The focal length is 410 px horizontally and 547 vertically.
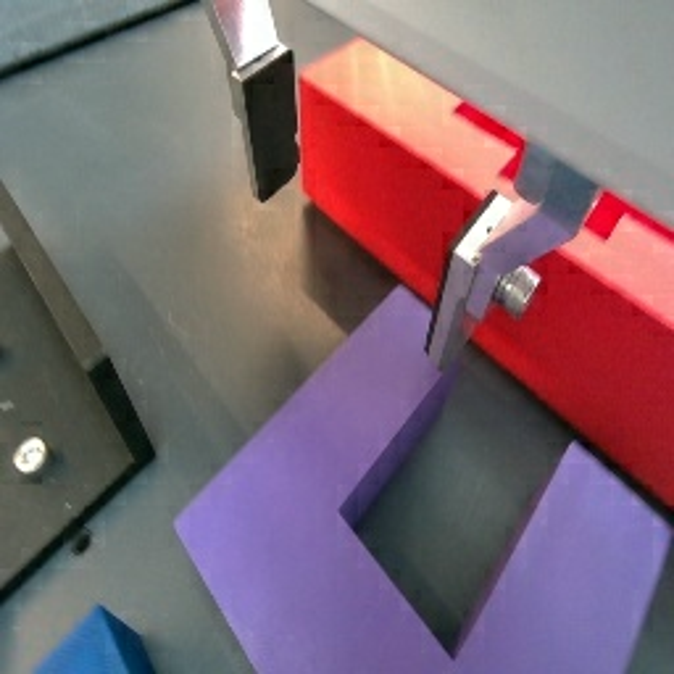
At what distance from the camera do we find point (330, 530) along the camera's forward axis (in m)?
0.11

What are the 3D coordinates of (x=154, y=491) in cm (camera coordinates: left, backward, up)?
(6.3, -14.7, -4.2)

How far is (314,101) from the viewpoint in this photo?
18.7cm

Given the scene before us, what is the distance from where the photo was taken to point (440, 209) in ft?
0.53

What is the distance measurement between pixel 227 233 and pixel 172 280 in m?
0.04

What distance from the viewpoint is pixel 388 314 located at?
15.0cm

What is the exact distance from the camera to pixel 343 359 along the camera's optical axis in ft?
0.46

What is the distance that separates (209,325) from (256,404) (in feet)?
0.13

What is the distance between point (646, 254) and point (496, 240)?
66mm

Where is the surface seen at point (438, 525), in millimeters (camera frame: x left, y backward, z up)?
(-38, -144, -50)

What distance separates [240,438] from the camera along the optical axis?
0.518 feet

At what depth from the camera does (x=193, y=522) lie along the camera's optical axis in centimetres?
11.3

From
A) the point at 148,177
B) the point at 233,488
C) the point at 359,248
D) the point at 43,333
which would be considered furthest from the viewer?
the point at 148,177

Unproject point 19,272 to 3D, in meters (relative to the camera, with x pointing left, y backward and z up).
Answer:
(0.144, -0.189, 0.022)

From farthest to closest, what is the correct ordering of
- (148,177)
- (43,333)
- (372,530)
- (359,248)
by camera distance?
(148,177), (359,248), (43,333), (372,530)

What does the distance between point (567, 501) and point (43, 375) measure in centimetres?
19.0

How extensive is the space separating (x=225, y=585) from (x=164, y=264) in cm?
13.4

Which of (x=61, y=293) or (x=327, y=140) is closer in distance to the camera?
(x=61, y=293)

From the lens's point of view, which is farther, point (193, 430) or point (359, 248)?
point (359, 248)

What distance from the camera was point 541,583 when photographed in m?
0.11

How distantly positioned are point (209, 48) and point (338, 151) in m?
0.19

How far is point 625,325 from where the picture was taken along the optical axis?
12.8 cm
